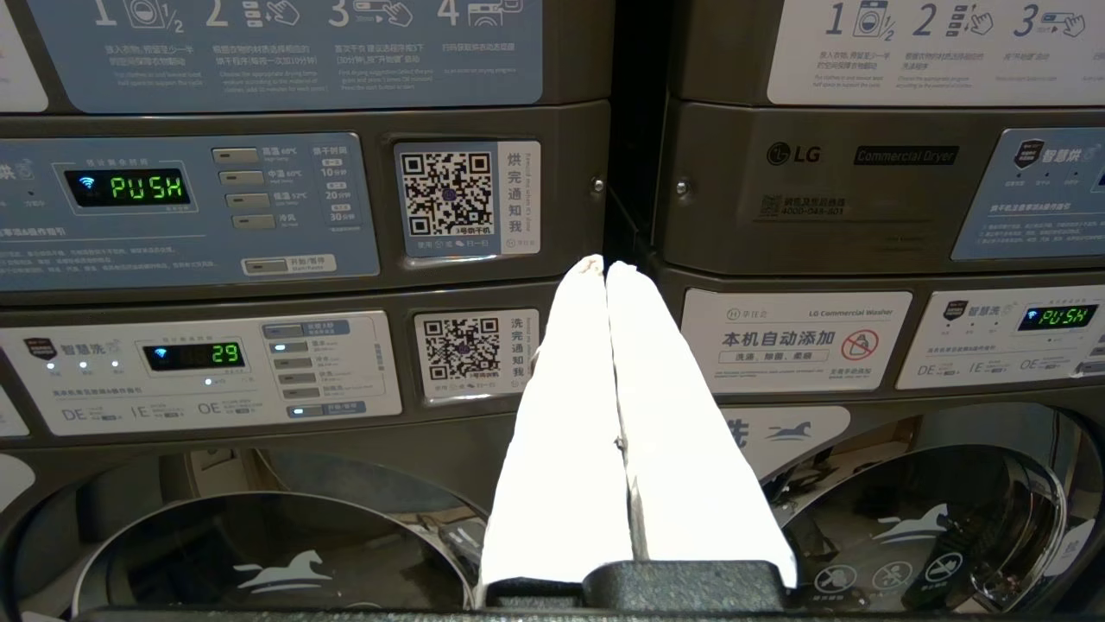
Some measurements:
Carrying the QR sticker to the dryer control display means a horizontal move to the right in the frame.
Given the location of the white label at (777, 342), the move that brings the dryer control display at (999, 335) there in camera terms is 20.7 cm left, 0.5 cm down and 1.4 cm back.
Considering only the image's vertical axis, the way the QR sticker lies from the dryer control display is up.
